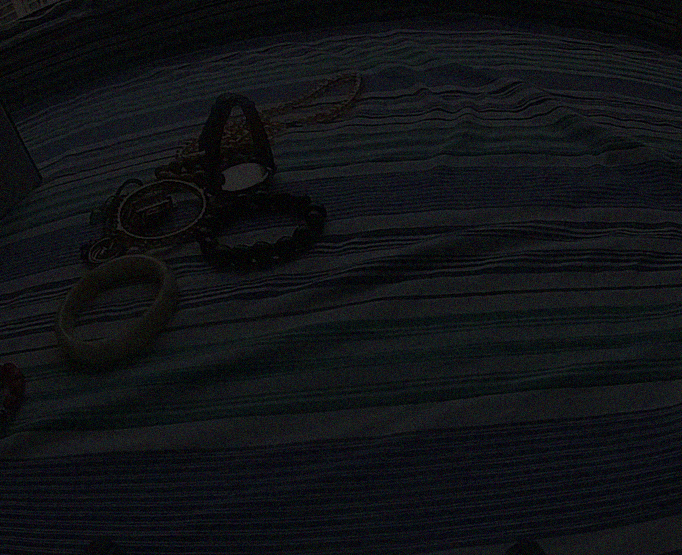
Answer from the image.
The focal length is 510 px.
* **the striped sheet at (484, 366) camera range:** 21.9 centimeters
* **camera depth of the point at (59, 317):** 26.1 centimeters
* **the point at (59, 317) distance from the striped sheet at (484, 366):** 23.2 centimeters
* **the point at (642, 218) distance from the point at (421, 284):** 16.7 centimeters
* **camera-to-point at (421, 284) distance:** 26.0 centimeters
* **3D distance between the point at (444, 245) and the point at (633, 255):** 11.6 centimeters
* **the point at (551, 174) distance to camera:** 32.7 centimeters
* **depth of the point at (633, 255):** 26.6 centimeters
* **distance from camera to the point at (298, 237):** 28.8 centimeters
